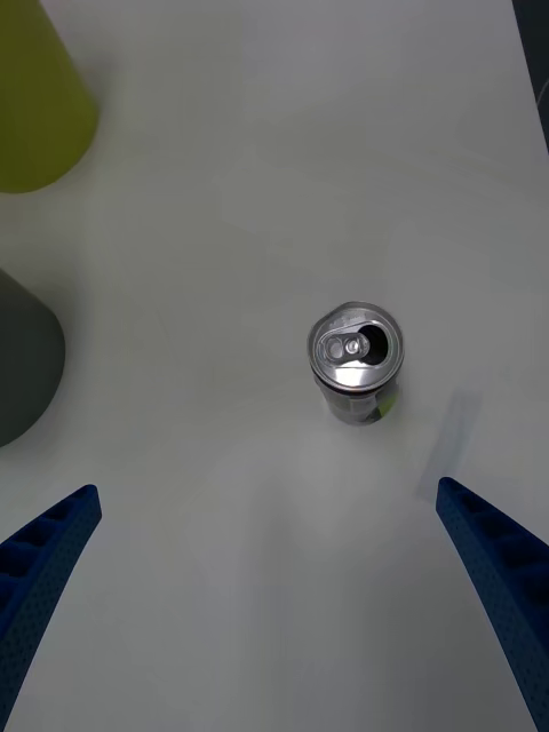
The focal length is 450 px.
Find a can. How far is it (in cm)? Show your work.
Location: (355, 364)
Endpoints: (310, 363), (402, 363)
Apparent span = 402 - 310 = 92 px
Actual span ≈ 4.9 cm
Depth = focal length * actual span / apparent span = 450 * 4.9 / 92 = 24.0 cm
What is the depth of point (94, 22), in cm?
53.8
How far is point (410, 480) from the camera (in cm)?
31.3
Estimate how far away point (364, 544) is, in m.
0.307
